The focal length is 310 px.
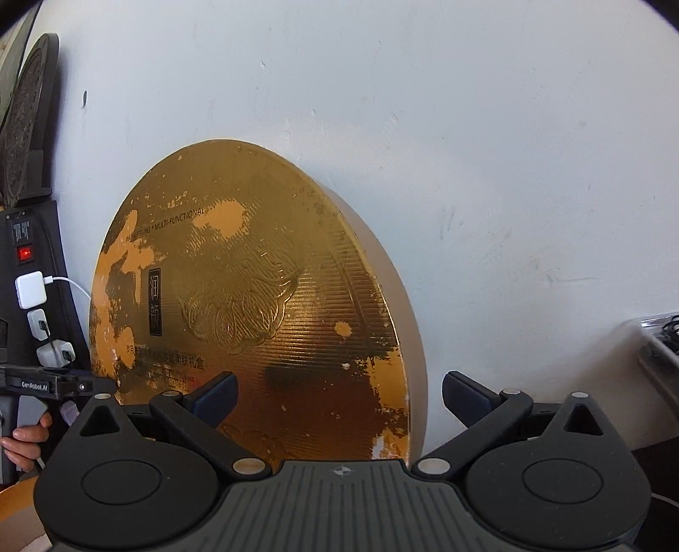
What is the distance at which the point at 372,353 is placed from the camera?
13.5cm

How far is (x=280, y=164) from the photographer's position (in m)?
0.157

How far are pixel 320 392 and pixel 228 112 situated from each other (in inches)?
9.33

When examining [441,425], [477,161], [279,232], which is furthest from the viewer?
[441,425]

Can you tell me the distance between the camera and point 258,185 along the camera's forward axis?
0.162 m

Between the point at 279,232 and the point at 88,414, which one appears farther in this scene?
the point at 279,232

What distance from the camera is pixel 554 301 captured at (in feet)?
0.634

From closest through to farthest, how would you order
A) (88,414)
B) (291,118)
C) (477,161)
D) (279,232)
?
(88,414) → (279,232) → (477,161) → (291,118)

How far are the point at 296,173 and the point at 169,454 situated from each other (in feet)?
0.456

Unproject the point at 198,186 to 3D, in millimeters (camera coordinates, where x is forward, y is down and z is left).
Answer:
(185, -75, 97)

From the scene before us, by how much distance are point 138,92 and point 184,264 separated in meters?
0.258

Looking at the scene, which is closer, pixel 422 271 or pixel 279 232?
pixel 279 232

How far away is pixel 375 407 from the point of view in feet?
0.440

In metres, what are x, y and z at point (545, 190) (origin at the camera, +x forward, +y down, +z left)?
(0.174, -0.074, -0.138)

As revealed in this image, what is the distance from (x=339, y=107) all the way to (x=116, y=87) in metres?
0.317

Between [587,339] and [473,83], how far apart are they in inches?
8.16

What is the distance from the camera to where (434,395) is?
244 millimetres

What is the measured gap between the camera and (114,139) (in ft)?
0.895

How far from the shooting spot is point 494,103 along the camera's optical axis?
0.166m

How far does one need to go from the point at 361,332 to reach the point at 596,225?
0.187m

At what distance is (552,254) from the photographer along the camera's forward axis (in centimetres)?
18.5

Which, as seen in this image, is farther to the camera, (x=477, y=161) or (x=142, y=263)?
(x=142, y=263)

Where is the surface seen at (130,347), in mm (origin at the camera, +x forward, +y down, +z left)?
(225, 42, 184)
